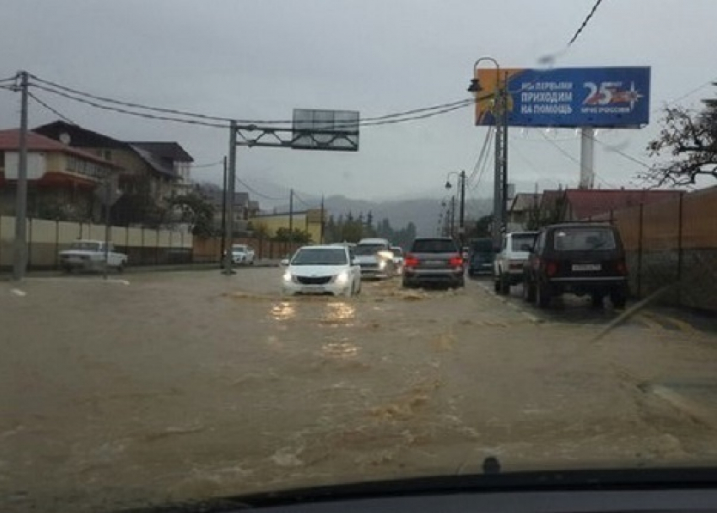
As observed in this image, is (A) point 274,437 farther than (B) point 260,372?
No

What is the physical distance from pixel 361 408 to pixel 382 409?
0.70 ft

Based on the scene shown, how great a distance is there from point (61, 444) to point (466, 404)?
11.6ft

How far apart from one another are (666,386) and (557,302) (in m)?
9.97

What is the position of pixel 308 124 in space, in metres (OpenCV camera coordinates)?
(-2.18, -5.74, 43.28)

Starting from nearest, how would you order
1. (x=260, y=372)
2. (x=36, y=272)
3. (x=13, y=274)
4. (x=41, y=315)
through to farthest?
1. (x=260, y=372)
2. (x=41, y=315)
3. (x=13, y=274)
4. (x=36, y=272)

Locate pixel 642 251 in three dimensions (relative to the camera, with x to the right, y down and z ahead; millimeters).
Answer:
(6598, -108, 23125)

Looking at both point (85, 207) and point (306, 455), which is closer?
point (306, 455)

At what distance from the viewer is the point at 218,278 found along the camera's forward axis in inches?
1427

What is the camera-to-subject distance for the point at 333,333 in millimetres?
14961

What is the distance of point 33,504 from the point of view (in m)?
4.82

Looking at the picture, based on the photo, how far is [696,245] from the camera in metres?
18.5

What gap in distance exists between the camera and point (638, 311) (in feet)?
61.4

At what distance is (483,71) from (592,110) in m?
6.85

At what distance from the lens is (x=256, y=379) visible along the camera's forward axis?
1051cm

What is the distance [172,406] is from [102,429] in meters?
0.98

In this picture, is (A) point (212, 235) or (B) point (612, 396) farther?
(A) point (212, 235)

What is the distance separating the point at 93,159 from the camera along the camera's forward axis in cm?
7325

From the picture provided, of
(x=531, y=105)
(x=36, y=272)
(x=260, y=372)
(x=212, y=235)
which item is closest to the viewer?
(x=260, y=372)

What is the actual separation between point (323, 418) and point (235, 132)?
34.3m

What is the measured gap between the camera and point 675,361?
11797 mm

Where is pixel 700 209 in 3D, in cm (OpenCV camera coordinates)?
(631, -86, 1834)

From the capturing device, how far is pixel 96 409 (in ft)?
28.6
